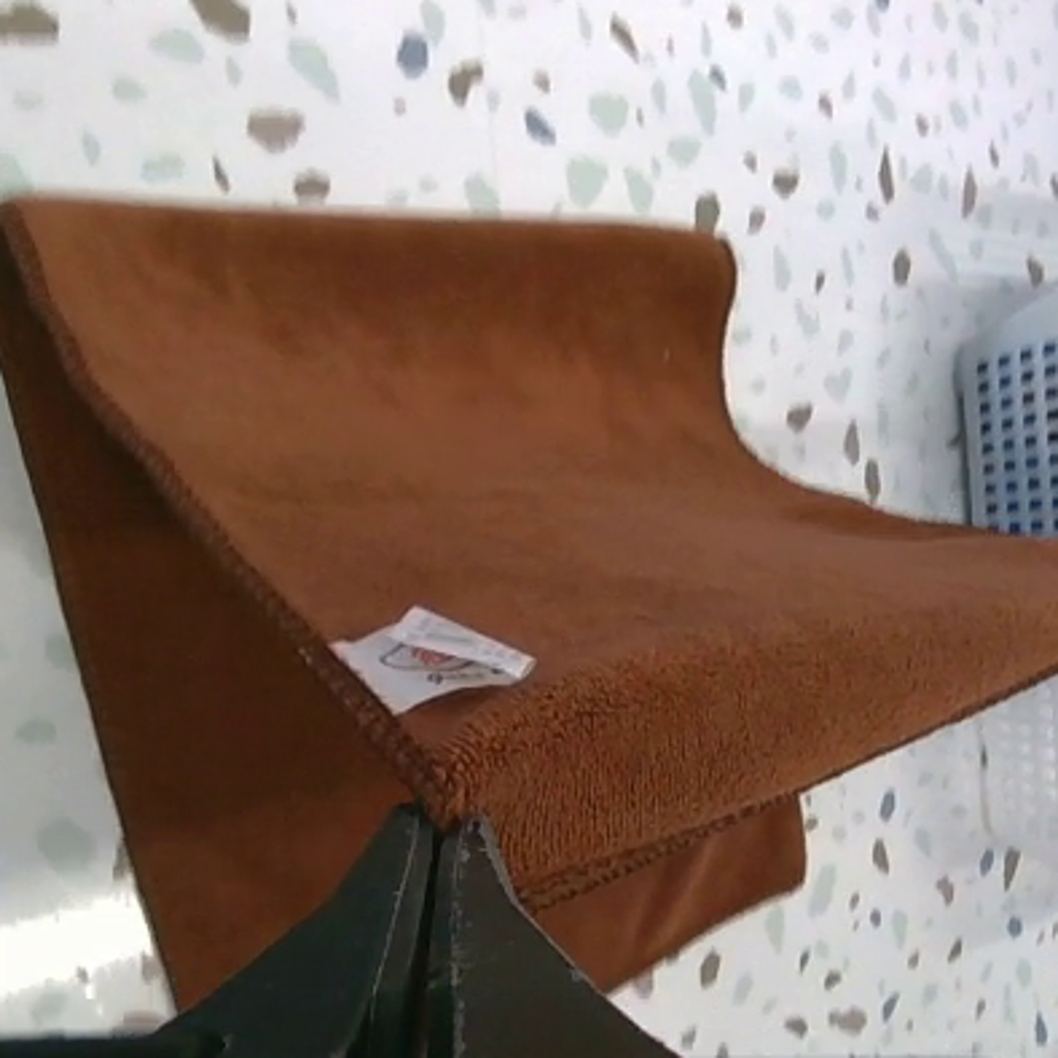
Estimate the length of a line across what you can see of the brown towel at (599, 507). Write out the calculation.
Actual size ≈ 29.5 cm
Edge pixels: (586, 225), (623, 976)
Size in the image = sqrt((623 - 586)^2 + (976 - 225)^2) = 752 px
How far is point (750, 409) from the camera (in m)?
0.469
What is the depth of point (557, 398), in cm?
40.1
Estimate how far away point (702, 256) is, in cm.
43.1
